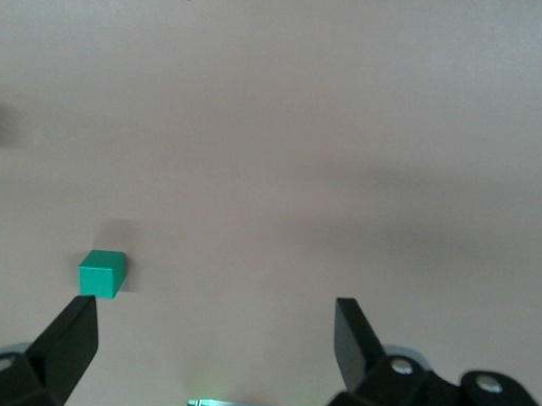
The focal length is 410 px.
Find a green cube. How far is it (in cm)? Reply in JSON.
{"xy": [102, 273], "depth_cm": 56.2}
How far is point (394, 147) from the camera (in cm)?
56.2
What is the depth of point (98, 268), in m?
0.561
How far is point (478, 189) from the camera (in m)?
0.577
